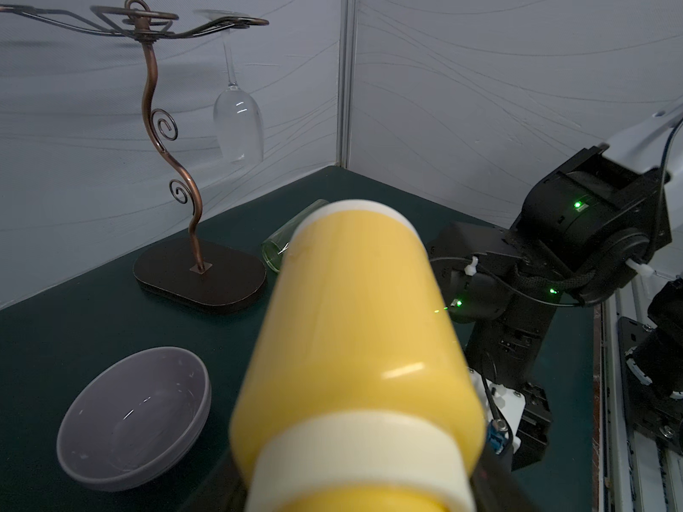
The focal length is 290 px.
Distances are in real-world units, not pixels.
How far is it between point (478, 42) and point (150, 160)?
2.229 feet

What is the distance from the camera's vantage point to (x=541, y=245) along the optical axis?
215 millimetres

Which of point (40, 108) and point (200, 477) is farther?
point (40, 108)

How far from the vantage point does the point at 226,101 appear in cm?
41.9

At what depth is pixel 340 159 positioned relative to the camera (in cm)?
92.4

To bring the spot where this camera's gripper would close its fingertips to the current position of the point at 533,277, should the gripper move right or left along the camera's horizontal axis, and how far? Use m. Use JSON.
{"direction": "right", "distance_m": 0.131}

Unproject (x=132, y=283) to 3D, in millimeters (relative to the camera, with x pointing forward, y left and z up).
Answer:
(488, 331, -40)

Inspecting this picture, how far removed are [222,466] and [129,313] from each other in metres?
0.456

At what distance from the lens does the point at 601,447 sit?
31.5cm

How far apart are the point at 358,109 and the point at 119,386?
0.779 meters

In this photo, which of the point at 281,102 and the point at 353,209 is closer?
the point at 353,209

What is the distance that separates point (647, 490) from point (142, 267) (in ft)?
2.299

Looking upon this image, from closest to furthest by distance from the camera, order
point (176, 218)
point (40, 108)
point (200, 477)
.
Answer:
point (200, 477)
point (40, 108)
point (176, 218)

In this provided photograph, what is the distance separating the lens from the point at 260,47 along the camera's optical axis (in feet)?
1.943

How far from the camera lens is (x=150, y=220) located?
22.10 inches

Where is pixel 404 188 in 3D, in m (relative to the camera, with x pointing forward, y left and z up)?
(0.835, -0.187, 0.188)

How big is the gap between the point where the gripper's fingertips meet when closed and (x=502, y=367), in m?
0.190

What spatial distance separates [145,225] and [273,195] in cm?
27.2

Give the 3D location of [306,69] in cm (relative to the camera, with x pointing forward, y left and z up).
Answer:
(69.8, 8.3, 42.7)

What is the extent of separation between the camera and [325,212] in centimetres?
10.3

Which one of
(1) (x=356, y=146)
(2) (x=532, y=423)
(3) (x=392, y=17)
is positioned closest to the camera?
(2) (x=532, y=423)

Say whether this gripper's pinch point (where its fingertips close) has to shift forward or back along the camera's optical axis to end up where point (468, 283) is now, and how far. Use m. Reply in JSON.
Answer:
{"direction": "forward", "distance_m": 0.100}

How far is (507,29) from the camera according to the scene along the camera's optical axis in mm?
538

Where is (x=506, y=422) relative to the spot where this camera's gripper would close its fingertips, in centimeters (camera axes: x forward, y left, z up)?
(12.8, -12.5, -7.7)

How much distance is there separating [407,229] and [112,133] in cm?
55.2

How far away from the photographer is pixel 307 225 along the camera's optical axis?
0.339 ft

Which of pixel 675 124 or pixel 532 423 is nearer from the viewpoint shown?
pixel 675 124
